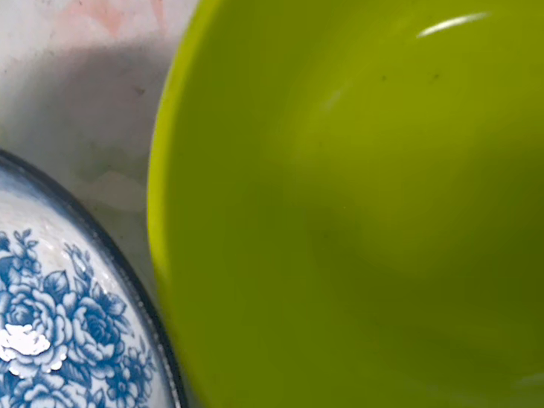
From the lens, the spot at pixel (418, 287) is about 13.0 cm away.
The spot at pixel (456, 150) lies at a distance from the blue flower bowl at (7, 351) of about 12.7 cm.
Straight-line distance, the spot at pixel (51, 147) to the spot at pixel (73, 329): 5.3 cm.
The blue flower bowl at (7, 351) has a depth from the camera of 13.3 cm.
The spot at pixel (504, 228) has a depth from the camera of 12.9 cm.
The distance from the camera to the spot at pixel (456, 150) is 13.1 cm.
The actual distance between the spot at pixel (504, 228) and the spot at pixel (326, 246) is close to 3.6 cm.
